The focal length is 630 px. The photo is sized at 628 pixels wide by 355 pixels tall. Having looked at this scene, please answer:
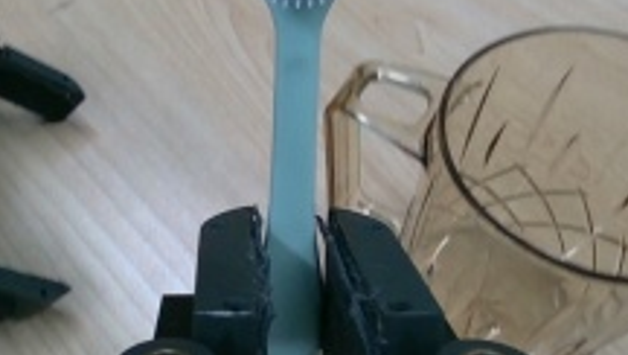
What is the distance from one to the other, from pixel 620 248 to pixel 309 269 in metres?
0.157

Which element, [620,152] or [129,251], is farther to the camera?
[129,251]

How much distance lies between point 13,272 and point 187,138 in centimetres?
10.3

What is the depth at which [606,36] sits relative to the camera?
185mm

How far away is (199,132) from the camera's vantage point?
11.17 inches

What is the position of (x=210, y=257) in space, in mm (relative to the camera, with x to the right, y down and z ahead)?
(-15, 11, 88)

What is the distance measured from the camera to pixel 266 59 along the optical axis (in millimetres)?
311

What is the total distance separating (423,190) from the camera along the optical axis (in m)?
0.180

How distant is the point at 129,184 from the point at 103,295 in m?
0.052

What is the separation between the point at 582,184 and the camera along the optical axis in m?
0.227

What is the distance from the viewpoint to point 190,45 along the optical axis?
314 mm

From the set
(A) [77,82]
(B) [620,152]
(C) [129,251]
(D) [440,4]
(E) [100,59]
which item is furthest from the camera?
(D) [440,4]

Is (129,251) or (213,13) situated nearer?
(129,251)

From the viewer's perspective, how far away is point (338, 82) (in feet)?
1.008

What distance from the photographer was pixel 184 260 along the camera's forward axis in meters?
0.247

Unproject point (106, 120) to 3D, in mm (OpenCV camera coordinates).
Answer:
(-96, -26, 285)

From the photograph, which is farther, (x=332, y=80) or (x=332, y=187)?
(x=332, y=80)

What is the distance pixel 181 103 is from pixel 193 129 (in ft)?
0.054

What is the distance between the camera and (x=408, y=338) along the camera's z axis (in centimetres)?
7.6

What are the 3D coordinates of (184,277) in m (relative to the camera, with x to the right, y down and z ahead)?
(-0.051, 0.039, 0.242)

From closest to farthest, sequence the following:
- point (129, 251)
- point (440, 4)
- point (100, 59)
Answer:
point (129, 251) < point (100, 59) < point (440, 4)

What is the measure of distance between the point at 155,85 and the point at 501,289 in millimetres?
196
